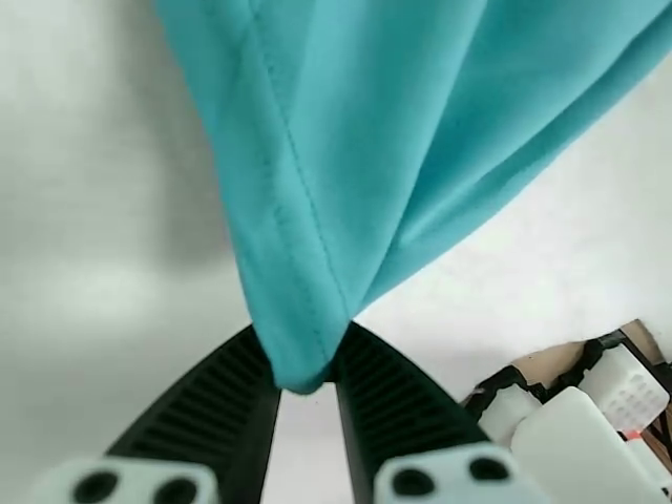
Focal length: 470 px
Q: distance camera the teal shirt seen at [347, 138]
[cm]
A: 11.1 centimetres.
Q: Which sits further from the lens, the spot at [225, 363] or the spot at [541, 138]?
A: The spot at [541, 138].
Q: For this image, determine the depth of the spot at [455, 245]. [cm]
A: 16.1 centimetres.
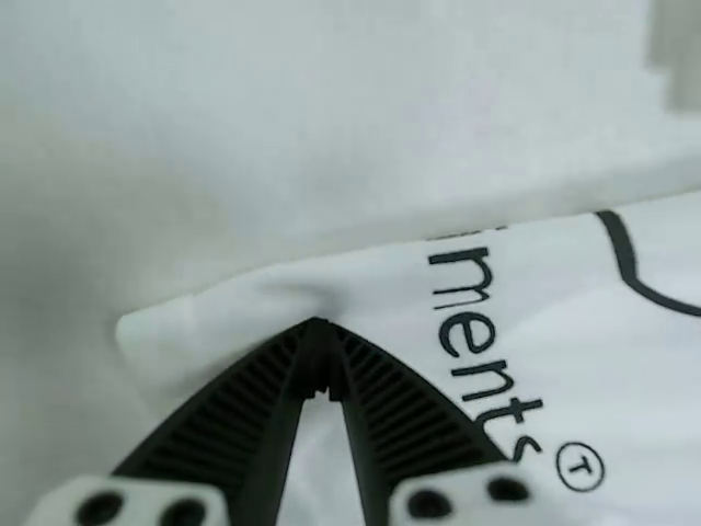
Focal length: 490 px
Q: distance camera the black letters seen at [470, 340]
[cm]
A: 13.6 centimetres.
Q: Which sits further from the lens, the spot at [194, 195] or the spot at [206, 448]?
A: The spot at [194, 195].
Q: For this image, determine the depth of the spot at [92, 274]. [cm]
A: 11.6 centimetres.
